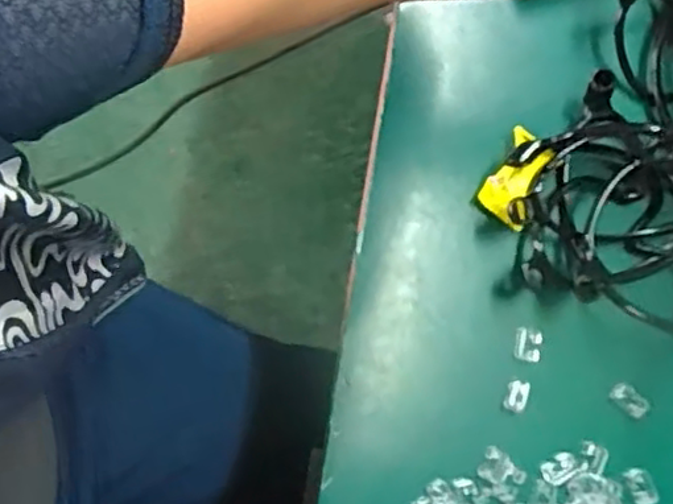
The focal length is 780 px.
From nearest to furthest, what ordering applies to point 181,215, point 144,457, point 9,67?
point 9,67, point 144,457, point 181,215

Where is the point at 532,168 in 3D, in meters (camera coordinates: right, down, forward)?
(0.103, -0.045, 0.425)

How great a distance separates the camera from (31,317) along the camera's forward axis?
35.4cm

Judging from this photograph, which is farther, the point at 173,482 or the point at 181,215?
the point at 181,215

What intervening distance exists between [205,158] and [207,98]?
9.1cm

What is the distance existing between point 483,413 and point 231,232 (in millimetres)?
774

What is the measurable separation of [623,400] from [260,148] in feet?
2.687

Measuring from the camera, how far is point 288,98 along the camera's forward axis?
116.8 cm

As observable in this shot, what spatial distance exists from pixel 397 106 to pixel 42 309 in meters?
0.217

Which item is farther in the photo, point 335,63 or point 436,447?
point 335,63

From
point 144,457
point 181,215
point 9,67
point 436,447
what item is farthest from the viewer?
point 181,215

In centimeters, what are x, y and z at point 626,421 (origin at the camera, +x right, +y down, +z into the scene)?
(14.9, 8.7, 42.9)

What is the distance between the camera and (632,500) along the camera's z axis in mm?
421

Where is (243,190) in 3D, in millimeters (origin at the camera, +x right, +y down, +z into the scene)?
(-139, -92, 1162)

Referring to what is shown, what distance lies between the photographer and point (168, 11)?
0.216 metres

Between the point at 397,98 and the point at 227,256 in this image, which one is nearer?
the point at 397,98

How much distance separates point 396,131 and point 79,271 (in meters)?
0.201

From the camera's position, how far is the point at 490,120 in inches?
17.65

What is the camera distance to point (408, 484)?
40.8 centimetres

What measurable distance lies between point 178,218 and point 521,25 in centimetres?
73.7

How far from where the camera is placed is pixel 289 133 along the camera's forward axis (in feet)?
3.846

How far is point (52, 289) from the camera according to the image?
0.392 m

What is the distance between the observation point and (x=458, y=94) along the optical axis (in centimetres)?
44.5
